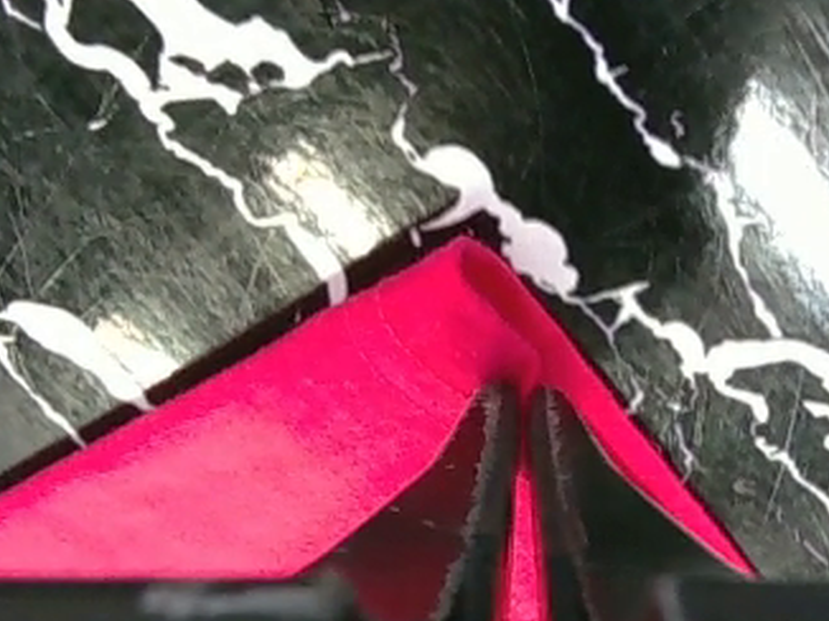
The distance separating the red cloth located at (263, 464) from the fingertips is 4.4 cm.
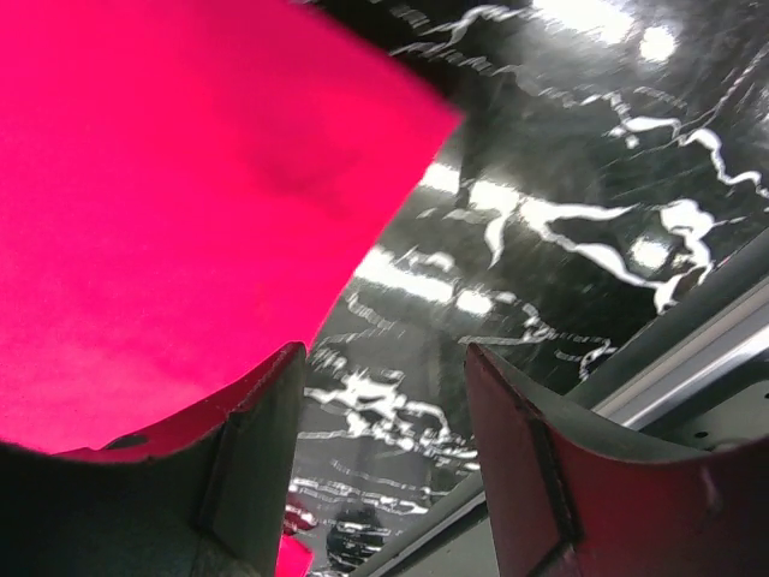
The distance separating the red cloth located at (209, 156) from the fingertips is 8.7 cm.
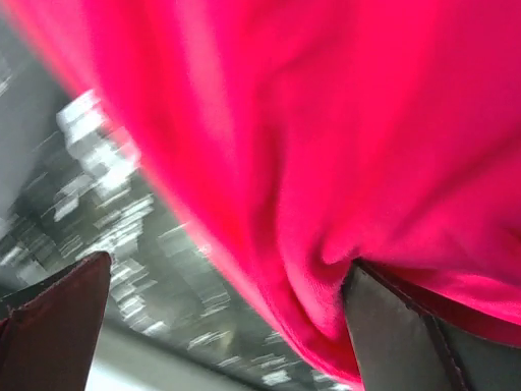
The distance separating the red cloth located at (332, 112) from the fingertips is 6.7 cm.
